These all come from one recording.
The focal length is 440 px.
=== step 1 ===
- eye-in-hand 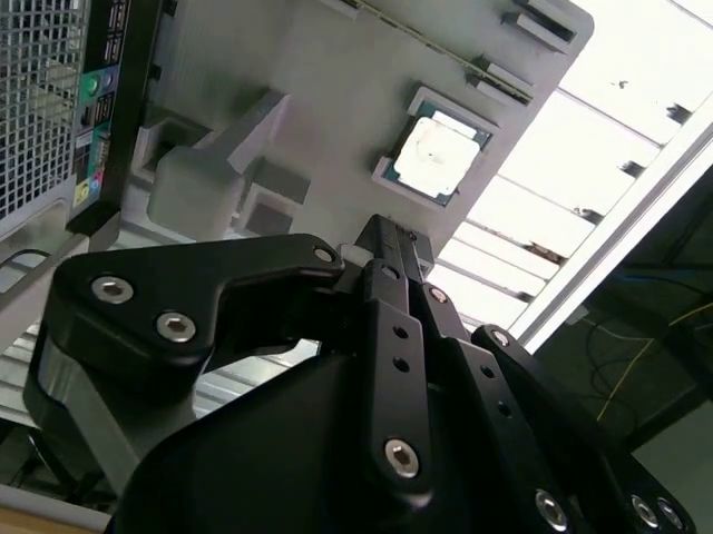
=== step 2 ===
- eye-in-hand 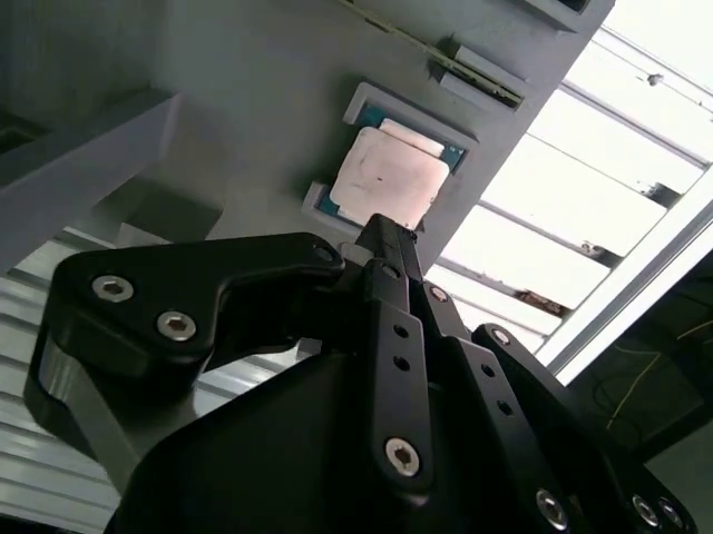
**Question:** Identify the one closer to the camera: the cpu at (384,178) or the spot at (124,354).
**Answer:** The spot at (124,354).

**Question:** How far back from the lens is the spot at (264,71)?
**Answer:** 0.18 m.

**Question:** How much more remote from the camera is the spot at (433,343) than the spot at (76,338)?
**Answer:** 0.04 m.

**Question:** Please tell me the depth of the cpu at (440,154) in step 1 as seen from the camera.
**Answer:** 0.27 m.

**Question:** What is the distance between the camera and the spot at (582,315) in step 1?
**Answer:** 1.33 m.

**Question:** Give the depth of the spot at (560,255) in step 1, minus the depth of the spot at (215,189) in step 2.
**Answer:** 0.12 m.

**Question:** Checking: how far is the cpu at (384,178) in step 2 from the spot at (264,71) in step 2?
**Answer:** 0.07 m.

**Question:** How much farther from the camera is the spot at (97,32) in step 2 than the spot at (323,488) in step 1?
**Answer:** 0.12 m.

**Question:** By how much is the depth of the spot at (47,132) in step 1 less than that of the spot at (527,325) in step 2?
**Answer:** 0.04 m.

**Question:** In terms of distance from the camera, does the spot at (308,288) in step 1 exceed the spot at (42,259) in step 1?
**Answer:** No.

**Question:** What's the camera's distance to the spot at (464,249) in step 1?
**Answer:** 0.33 m.

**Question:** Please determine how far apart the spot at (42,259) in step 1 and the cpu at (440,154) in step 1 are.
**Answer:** 0.24 m.

